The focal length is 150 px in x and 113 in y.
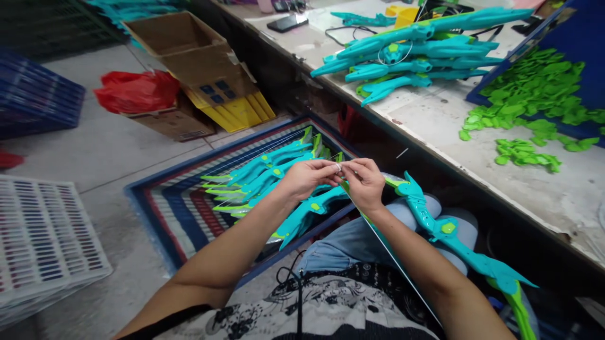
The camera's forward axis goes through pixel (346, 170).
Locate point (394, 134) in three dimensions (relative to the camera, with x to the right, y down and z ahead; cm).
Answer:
(13.8, -13.8, 43.2)

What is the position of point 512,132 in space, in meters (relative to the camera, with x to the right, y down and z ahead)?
(0.466, -0.141, 0.421)

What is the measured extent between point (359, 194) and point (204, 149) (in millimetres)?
1363

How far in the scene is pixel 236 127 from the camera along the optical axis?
3.666 ft

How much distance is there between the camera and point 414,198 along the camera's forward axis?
1.342ft

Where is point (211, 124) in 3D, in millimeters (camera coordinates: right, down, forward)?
(-955, -427, 1066)

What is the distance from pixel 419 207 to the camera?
396mm

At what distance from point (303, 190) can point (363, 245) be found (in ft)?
0.820

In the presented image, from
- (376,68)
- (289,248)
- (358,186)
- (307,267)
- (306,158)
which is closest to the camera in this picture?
(358,186)

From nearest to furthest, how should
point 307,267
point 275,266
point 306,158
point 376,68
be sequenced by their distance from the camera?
1. point 307,267
2. point 376,68
3. point 306,158
4. point 275,266

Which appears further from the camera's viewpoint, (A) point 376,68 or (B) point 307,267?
(A) point 376,68

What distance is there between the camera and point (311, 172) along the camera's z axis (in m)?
0.246

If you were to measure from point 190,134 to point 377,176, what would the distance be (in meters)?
1.390

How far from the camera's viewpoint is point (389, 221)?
0.827 feet

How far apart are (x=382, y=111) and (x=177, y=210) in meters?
0.954

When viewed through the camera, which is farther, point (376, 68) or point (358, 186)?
point (376, 68)

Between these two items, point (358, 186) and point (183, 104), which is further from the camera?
point (183, 104)

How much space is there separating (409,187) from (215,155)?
795 mm

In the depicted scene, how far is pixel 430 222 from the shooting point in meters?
0.383

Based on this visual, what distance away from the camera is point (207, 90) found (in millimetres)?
752

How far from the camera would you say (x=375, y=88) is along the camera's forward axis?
40.2 centimetres

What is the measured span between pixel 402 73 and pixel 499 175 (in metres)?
0.463

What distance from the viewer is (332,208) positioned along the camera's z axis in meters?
0.767
